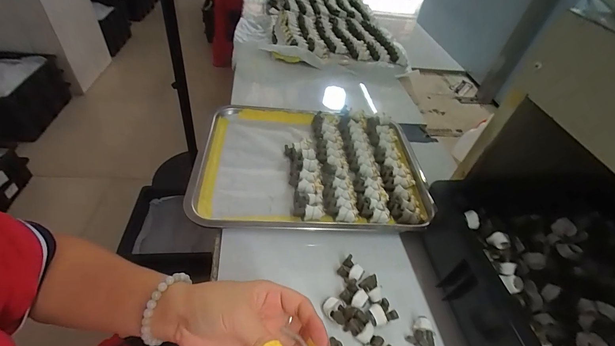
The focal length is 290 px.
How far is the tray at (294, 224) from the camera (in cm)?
46.6
